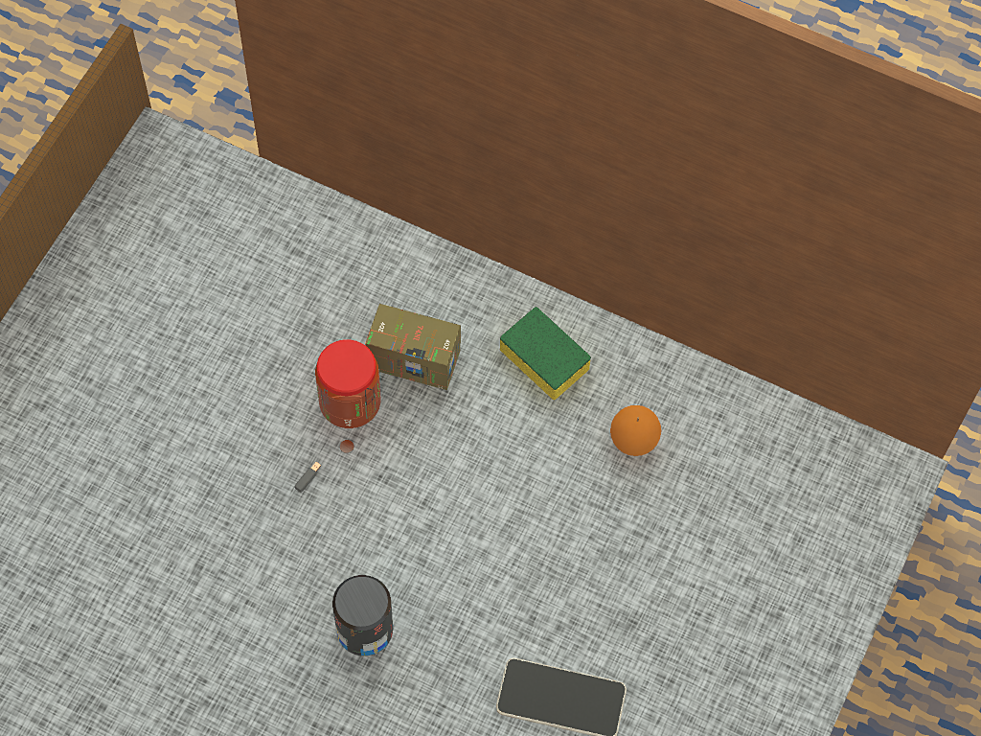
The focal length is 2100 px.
**Question:** Checking: how far is the phone @ (560, 698) from the sponge @ (544, 353), in meters? Format: JSON
**Answer:** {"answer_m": 0.48}

**Question:** The sponge @ (544, 353) — depth, in meters? Format: JSON
**Answer:** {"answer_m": 2.88}

**Question:** Is the jar @ (348, 383) located more distant from the camera compared to the point at (935, 379)? Format: JSON
**Answer:** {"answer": false}

**Question:** How far away does the point at (585, 691) sit from the point where this was shot, in meters? Format: JSON
**Answer:** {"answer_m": 2.71}

**Question:** What's the camera depth reading for the phone @ (560, 698), in meters? Format: JSON
**Answer:** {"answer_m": 2.70}

